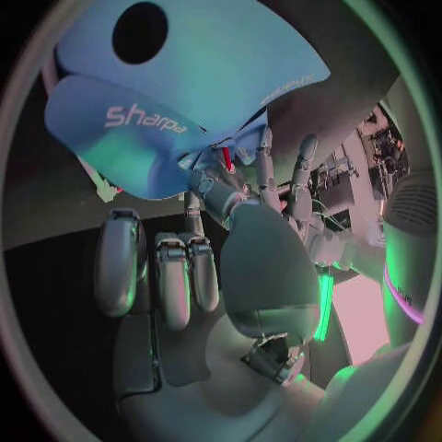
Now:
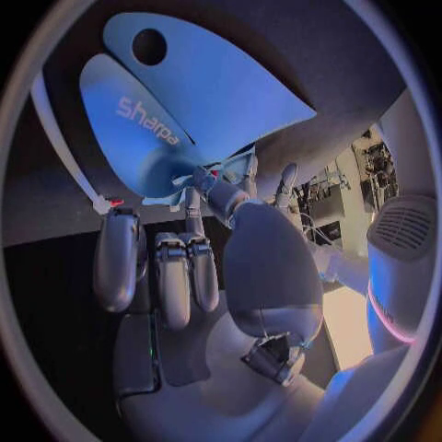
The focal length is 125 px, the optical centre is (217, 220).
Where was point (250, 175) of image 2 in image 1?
[265, 148]
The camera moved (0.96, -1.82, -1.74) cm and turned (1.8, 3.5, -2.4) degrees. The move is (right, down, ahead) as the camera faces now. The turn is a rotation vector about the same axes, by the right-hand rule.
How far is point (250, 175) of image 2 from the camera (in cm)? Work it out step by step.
In image 1: (265, 148)
Lens distortion: too large to triangulate
Estimated depth: about 16.1 cm
